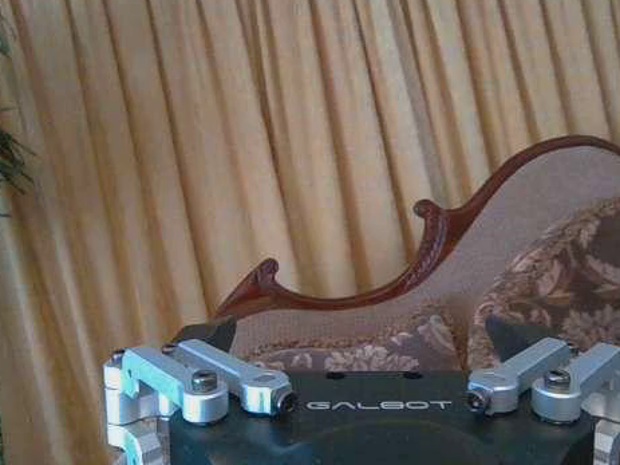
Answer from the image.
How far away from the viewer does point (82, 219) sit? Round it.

7 feet from the camera.

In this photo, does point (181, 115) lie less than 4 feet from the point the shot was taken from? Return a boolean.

false

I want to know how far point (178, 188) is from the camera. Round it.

I'd say 7 feet.

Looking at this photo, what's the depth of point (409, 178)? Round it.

That's 7 feet.

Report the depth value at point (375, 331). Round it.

I'd say 5 feet.

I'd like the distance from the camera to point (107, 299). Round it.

Its depth is about 7 feet.

